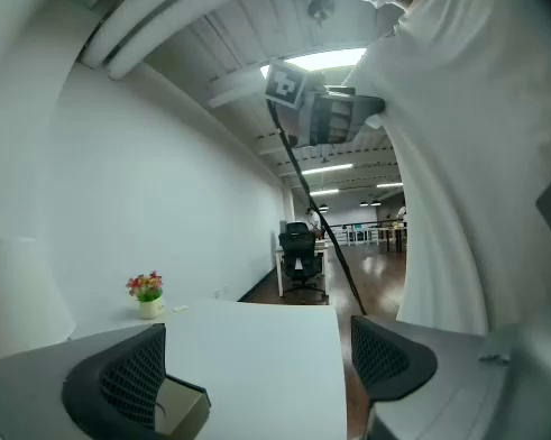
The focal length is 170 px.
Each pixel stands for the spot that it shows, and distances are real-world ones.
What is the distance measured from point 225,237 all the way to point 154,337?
2005 mm

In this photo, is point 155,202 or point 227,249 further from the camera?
point 227,249

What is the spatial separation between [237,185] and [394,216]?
15.996ft

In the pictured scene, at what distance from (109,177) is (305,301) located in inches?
94.92

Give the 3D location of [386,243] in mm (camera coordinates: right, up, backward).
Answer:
(3639, -686, -5096)

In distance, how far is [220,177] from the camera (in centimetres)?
201.1

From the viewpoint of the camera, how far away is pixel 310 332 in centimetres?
46.5

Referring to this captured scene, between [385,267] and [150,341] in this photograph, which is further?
[385,267]

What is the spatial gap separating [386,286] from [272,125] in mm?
3146

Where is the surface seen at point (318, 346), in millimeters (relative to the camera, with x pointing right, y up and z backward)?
(128, -346, -397)

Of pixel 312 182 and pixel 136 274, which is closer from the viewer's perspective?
pixel 136 274

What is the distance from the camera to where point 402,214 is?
4638mm

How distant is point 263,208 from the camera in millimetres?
3248

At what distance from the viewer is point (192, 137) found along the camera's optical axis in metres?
1.57

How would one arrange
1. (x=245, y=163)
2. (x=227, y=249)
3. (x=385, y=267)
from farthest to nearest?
(x=385, y=267)
(x=245, y=163)
(x=227, y=249)

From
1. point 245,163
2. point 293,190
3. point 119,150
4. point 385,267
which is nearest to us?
point 119,150

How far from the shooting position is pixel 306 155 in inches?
158.18

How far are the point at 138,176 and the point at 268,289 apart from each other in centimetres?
235.8

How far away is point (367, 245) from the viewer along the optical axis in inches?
211.34

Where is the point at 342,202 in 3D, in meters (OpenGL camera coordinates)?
(1.963, 0.521, -4.870)

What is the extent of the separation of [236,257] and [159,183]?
52.96 inches

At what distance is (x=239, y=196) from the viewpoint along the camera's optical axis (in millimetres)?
2424

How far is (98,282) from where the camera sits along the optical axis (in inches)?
24.67
